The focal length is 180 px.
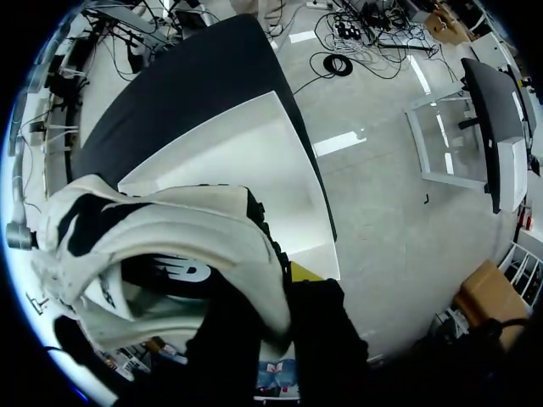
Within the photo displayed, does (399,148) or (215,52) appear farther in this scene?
(399,148)

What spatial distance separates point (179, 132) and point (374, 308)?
190.1 centimetres

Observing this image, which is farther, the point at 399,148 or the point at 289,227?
the point at 399,148

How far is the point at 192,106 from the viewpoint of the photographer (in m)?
0.37

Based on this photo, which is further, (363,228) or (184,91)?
(363,228)

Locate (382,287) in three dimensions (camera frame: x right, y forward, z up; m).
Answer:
(0.924, 1.213, -0.764)

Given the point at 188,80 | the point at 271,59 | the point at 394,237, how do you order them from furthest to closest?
the point at 394,237 → the point at 188,80 → the point at 271,59

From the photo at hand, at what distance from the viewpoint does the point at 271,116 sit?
0.33 meters

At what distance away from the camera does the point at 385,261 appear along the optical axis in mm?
1166

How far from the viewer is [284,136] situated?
14.07 inches

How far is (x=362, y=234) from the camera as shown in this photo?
114.8cm

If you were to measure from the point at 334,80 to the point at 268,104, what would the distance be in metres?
1.05

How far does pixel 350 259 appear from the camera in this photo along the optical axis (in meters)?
1.20

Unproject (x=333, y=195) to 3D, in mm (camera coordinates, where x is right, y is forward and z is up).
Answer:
(377, 1121, 24)

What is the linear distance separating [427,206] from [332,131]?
975mm

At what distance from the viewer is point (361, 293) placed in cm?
124.6

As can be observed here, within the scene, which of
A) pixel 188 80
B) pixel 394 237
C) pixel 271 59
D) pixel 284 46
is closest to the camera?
pixel 271 59

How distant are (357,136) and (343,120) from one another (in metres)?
0.14

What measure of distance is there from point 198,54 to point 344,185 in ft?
3.46

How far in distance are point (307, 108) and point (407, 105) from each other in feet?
2.59

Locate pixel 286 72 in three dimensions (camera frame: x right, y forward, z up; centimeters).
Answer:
(7.2, 99.5, 86.2)

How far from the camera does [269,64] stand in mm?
329

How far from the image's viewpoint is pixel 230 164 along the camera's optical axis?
0.38m
